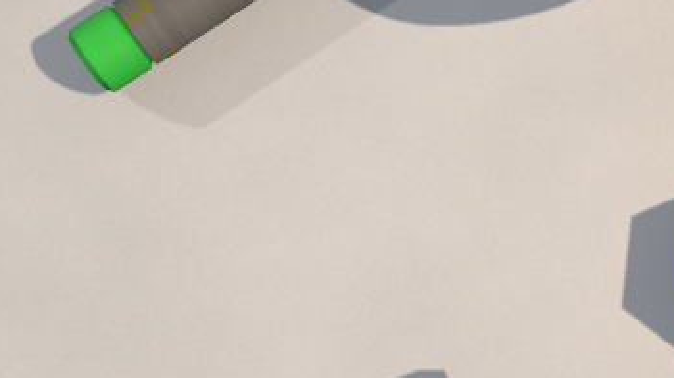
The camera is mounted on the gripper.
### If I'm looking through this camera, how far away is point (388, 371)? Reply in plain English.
About 139 mm from the camera.

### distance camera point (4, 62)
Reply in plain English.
Maybe 147 mm.

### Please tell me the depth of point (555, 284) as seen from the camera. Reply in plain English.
Maybe 140 mm.

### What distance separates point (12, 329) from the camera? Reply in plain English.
Roughly 142 mm from the viewpoint.

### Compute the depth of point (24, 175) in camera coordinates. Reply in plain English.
Roughly 145 mm from the viewpoint.

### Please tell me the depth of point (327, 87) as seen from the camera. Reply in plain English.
Somewhere near 145 mm.

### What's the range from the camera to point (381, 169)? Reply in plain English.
The depth is 143 mm.

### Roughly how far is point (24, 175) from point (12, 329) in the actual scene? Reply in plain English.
24 mm or so.

